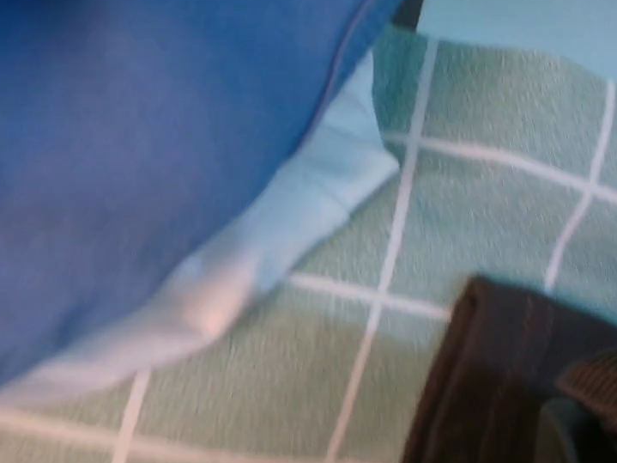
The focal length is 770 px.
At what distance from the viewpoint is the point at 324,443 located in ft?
0.565

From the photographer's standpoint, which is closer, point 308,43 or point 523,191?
point 308,43

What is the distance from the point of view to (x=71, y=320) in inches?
4.32

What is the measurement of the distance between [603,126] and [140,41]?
0.454 feet

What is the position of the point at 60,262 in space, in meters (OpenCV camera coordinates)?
(-0.034, 0.004, 0.105)

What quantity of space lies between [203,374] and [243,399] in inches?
0.40

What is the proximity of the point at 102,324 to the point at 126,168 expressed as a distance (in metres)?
0.025

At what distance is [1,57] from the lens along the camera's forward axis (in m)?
0.102

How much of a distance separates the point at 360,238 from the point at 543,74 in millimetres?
64

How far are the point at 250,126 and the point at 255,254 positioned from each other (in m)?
0.049

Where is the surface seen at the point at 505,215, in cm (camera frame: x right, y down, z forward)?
(4.9, -0.4, 19.1)

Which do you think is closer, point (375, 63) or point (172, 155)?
point (172, 155)

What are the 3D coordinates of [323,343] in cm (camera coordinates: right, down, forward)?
(0.3, 2.5, 17.3)

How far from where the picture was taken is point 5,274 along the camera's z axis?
0.344 ft

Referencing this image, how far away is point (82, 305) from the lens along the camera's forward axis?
10.9 cm

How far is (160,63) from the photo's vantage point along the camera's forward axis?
0.104 m

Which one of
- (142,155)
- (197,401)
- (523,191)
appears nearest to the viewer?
(142,155)

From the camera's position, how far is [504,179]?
19.1cm

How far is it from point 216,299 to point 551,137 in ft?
0.320

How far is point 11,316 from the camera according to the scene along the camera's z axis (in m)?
0.107

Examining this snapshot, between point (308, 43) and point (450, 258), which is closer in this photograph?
point (308, 43)

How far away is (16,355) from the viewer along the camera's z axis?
110 millimetres

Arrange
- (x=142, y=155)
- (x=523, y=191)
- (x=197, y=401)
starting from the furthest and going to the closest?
(x=523, y=191)
(x=197, y=401)
(x=142, y=155)
